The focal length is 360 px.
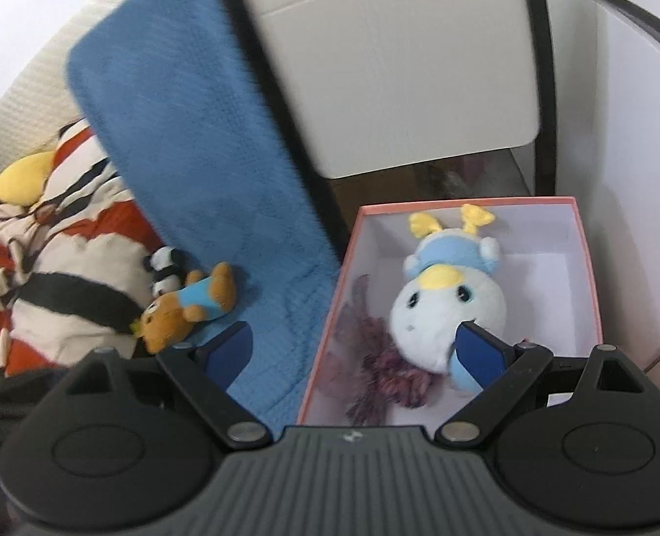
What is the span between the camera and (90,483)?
0.043 m

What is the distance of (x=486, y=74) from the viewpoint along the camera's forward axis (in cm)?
34.3

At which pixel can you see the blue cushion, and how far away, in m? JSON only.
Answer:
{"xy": [191, 134], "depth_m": 0.464}

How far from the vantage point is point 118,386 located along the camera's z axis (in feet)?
0.238

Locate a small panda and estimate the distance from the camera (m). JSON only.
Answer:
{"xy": [167, 270], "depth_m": 0.643}

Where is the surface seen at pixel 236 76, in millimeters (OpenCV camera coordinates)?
(-111, -217, 376)

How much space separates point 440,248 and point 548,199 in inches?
6.08

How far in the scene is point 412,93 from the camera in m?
0.375

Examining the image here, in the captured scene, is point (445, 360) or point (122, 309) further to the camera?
point (122, 309)

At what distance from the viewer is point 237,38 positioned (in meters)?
0.342

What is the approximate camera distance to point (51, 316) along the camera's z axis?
0.577 meters

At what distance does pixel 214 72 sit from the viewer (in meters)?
0.383

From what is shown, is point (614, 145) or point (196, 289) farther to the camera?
point (196, 289)

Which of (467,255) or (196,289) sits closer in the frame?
(467,255)

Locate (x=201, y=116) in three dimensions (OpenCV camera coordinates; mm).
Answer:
(-170, -195, 439)

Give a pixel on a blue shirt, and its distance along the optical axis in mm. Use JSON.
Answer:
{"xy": [209, 300], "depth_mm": 585}

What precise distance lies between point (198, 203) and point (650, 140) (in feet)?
2.051

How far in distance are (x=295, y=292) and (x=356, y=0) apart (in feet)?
1.425

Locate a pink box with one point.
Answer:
(591, 280)

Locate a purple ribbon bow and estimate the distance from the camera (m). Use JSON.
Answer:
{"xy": [388, 373], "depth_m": 0.430}

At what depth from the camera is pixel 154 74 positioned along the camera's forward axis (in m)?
0.401

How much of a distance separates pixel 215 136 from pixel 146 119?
0.120 m
